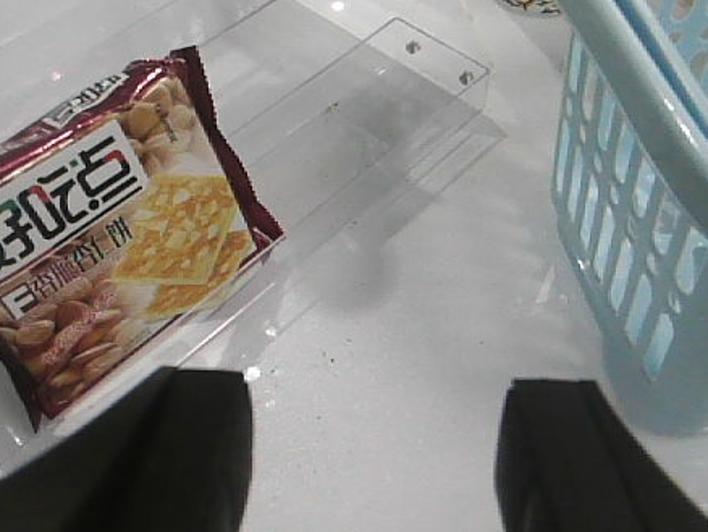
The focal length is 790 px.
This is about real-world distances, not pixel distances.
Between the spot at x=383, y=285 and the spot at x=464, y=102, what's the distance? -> 15.2 cm
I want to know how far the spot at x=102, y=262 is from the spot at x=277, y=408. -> 10.8 cm
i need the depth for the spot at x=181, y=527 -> 8.3 cm
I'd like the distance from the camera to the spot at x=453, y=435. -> 37.9 cm
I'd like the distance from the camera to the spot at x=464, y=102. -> 51.0 cm
